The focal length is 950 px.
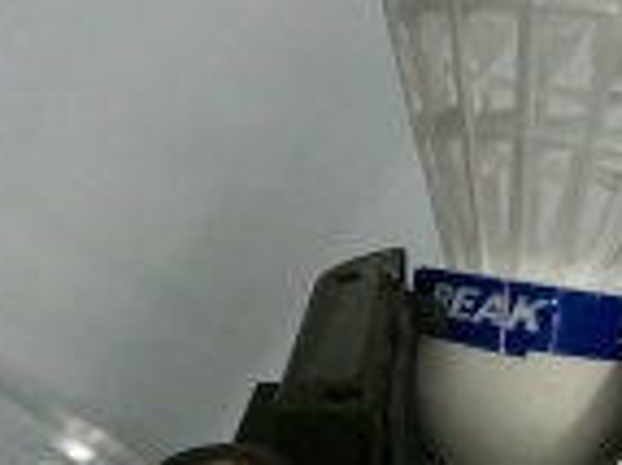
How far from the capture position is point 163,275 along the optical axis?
1.027ft

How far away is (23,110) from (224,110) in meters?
0.068

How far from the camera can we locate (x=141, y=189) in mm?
324

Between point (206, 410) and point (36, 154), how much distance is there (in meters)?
0.106

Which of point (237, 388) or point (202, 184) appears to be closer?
point (237, 388)

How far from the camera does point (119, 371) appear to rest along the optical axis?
0.304 metres

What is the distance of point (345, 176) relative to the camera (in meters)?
0.318

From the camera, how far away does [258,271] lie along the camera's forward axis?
31.0 centimetres

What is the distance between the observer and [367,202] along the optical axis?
0.314 metres

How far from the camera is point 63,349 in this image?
0.309 metres

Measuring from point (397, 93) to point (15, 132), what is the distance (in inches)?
5.09

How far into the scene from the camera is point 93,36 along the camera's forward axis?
0.346 meters

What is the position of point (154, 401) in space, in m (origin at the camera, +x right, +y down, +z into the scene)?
(-0.048, 0.053, 0.300)

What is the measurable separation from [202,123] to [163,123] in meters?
0.013

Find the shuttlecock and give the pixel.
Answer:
[541,406]

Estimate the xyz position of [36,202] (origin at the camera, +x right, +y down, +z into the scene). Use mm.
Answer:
(-89, -9, 326)
